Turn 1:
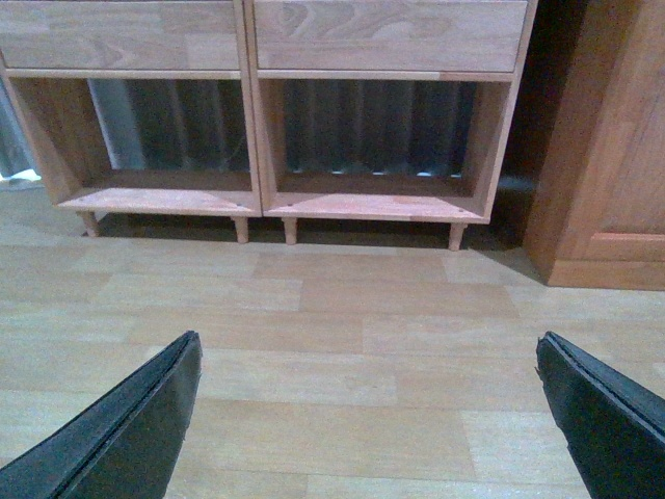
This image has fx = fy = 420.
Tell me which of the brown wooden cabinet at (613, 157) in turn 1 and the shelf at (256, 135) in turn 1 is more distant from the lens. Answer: shelf
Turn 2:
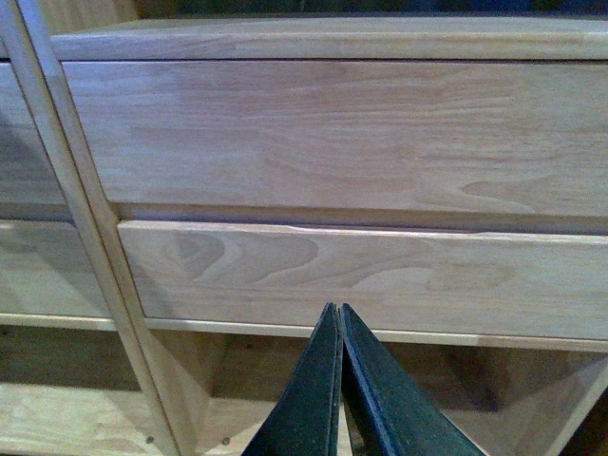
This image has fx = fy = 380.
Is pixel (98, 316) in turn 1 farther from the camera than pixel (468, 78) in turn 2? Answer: yep
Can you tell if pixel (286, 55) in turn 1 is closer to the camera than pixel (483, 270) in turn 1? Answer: yep
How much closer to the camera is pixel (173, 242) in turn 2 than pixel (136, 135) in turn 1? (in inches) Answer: 33.7
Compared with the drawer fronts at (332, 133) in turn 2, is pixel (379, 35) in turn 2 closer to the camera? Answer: yep
